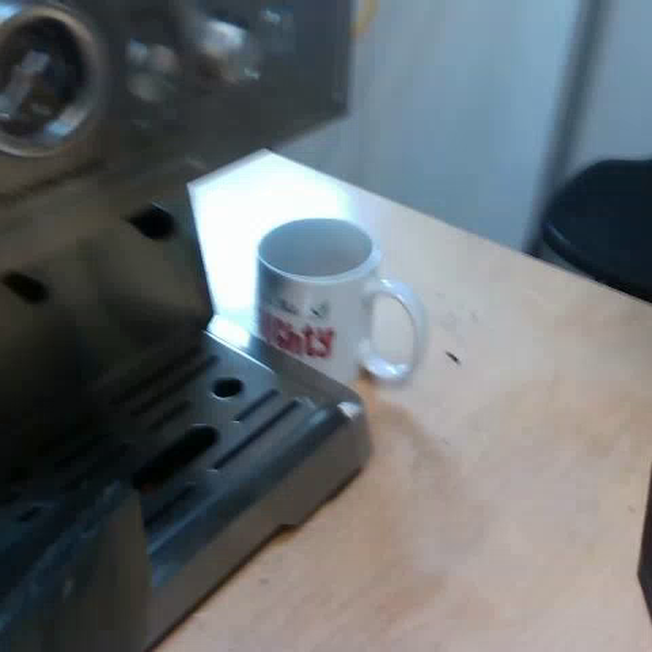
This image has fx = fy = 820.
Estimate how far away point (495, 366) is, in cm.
59.0
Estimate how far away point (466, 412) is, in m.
0.550
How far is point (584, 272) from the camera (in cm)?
108.7
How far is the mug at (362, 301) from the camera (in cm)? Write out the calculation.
Physical size ≈ 10.4 cm
Edges: (257, 301), (420, 301)
Size in the image = 420 − 257 = 163 px
Depth = focal length × physical size ÷ size in the image = 820 × 10.4 ÷ 163 = 52.3 cm
